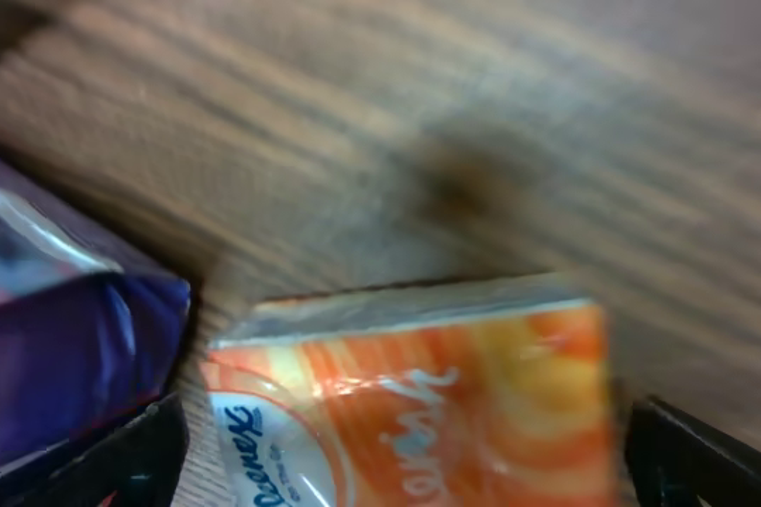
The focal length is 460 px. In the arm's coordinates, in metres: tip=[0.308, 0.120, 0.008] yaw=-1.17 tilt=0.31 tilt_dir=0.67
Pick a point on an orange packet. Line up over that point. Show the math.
Orange packet: at (405, 396)
Where the gripper would land: (402, 419)
Error right in the image ≈ 0.002 m
Error up in the image ≈ 0.010 m
Image right, in the arm's axes = (cos(yaw), sin(yaw)) = (cos(-1.17), sin(-1.17)) = (0.390, -0.921)
Image up, in the arm's axes = (-sin(yaw), cos(yaw)) = (0.921, 0.390)
Move = error right × image right + error up × image up = 0.002 × (0.390, -0.921) + 0.010 × (0.921, 0.390) = (0.010, 0.002) m
Goal = tip + move = (0.308, 0.120) + (0.010, 0.002) = (0.318, 0.122) m
Distance to move = √(0.010² + 0.002²) = 0.010 m
Lined up before moving (within 0.02 m)? 0.010 < 0.02, so yes
